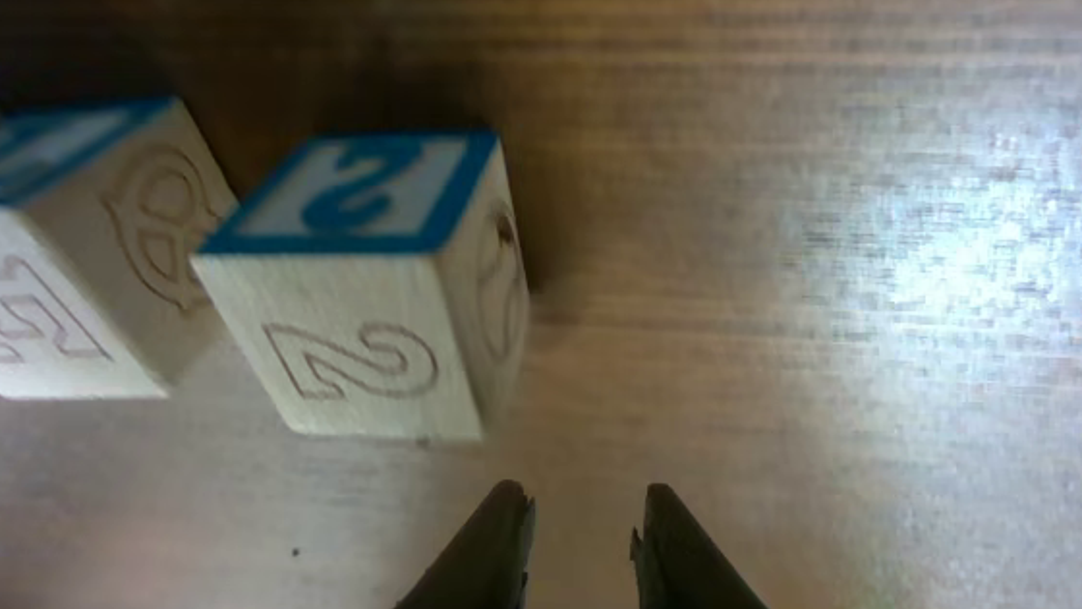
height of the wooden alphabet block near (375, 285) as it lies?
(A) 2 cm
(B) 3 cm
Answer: (B)
